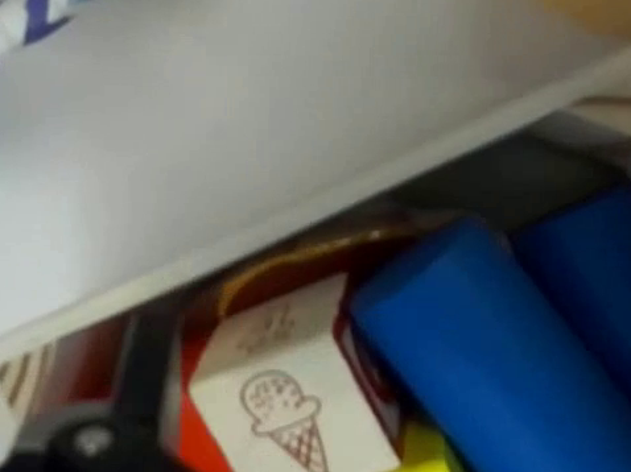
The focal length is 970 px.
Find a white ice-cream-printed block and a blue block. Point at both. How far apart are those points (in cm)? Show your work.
White ice-cream-printed block: at (297, 410), depth ≈ 16.6 cm
Blue block: at (456, 318), depth ≈ 16.3 cm
Offset in the image plane ≈ 3.1 cm
Depth offset = 16.6 − 16.3 = 0.3 cm
Total distance = √(offset in the image plane² + depth offset²) = √(3.1² + 0.3²) = 3.1 cm
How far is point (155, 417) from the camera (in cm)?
12.5
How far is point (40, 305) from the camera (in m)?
0.235
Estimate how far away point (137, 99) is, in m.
0.231
